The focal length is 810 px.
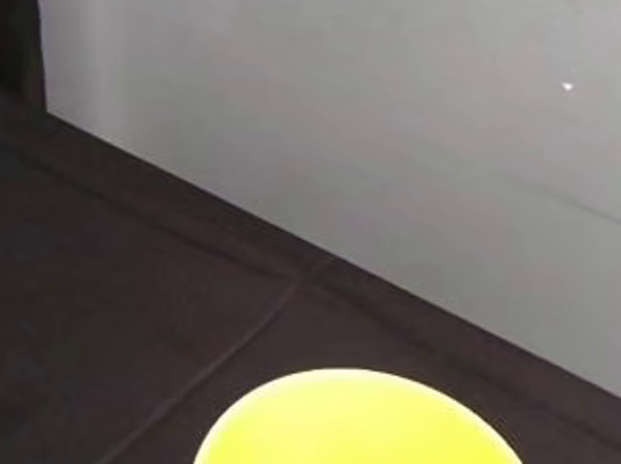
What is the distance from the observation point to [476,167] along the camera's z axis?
72.2 cm

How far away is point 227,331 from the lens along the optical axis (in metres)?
0.426

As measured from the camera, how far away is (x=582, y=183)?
2.197 ft

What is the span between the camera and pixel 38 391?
1.225ft

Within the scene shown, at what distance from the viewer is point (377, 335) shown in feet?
1.437

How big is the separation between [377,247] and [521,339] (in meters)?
0.167

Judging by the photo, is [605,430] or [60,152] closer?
[605,430]

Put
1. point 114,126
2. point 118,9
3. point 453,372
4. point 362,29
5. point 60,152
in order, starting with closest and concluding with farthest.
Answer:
1. point 453,372
2. point 60,152
3. point 362,29
4. point 118,9
5. point 114,126

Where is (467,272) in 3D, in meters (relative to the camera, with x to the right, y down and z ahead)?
(0.148, 0.039, 0.770)

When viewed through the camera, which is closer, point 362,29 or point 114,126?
point 362,29

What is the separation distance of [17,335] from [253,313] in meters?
0.124

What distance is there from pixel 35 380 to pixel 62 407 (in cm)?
2.2

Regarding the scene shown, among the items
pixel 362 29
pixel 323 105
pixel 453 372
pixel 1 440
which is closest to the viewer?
pixel 1 440

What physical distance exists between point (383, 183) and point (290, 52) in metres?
0.152

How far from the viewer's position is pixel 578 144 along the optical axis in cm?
66.0

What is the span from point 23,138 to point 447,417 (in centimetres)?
47.6

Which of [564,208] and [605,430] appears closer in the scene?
[605,430]

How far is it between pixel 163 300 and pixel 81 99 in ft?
2.038

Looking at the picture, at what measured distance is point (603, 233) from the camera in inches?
26.66

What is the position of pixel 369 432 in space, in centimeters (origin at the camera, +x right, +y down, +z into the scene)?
(1.2, 4.0, 16.0)

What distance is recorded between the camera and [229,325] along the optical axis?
42.9 cm

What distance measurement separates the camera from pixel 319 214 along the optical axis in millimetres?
848

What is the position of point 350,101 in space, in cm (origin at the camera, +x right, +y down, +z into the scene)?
(3.7, -11.9, 77.0)
